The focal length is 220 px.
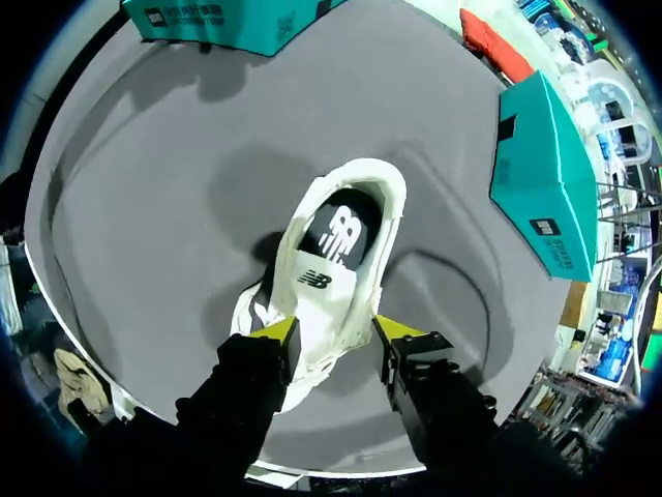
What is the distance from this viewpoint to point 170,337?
20.7cm

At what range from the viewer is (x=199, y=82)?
0.208 meters

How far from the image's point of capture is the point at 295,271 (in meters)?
0.155

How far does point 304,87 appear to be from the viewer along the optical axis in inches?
9.39

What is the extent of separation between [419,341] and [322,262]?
0.093 meters

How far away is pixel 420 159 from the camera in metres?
0.269

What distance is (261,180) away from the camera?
0.232m

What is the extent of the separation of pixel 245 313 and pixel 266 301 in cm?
4.1

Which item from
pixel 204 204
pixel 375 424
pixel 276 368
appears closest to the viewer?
pixel 276 368

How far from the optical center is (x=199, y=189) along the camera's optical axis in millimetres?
217

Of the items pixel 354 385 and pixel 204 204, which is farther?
pixel 354 385

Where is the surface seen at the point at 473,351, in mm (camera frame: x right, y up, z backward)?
(246, -202, -298)

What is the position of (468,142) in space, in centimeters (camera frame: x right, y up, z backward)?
(21.7, 15.8, -28.8)

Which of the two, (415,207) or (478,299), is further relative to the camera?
(478,299)

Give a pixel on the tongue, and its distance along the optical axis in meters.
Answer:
[329,300], 0.161 meters

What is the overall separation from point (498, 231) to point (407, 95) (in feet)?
0.875

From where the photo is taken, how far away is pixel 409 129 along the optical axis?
0.266 m

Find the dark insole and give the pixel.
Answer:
[340,233]

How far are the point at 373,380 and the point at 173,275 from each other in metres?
0.300
